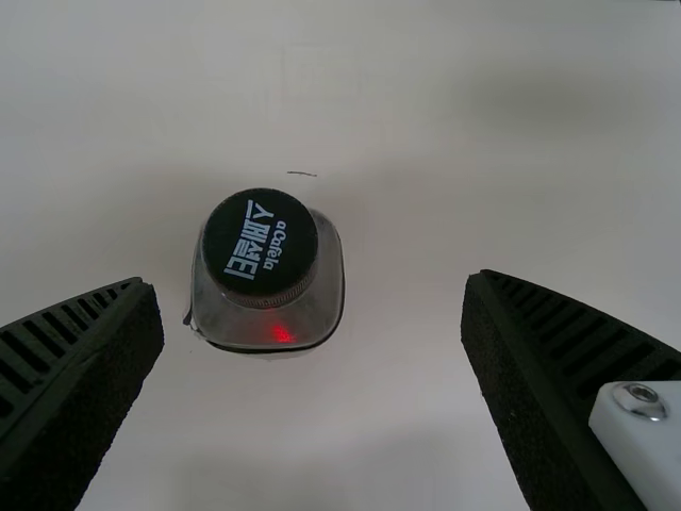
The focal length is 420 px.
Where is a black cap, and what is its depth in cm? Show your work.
Pixel: (259, 245)
Endpoints: (259, 188), (259, 307)
Apparent size = 307 − 188 = 119 px
Actual size ≈ 4.1 cm
Distance from the camera = focal length × actual size / apparent size = 420 × 4.1 / 119 = 14.5 cm
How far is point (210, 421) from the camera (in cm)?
27.1
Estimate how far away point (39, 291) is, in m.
0.279
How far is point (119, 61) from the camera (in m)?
0.331
